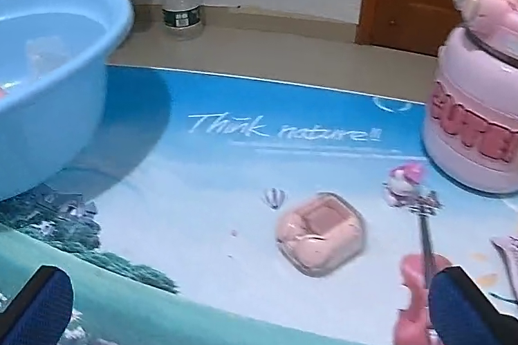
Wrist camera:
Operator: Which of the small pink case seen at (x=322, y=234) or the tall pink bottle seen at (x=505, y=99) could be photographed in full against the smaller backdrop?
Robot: The small pink case.
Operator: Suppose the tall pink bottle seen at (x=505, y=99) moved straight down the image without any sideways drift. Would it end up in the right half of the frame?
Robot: Yes.
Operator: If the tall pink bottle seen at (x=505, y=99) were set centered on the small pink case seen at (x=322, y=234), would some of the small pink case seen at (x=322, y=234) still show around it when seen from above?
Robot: No.
